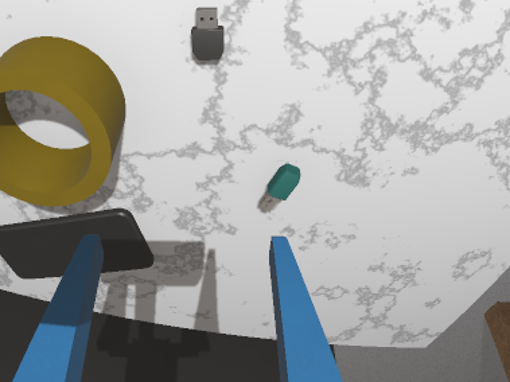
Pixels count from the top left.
distance from camera to the phone located at (61, 238) (millimetres) = 355
the roll of tape located at (27, 156) lateral position vs fingertips (millimetres) = left: 121
fingertips → the USB stick located at (207, 35) (millimetres) = 142
lateral correction for the phone located at (61, 238) = left
the plug located at (280, 186) distance from fingertips (millimetres) = 172
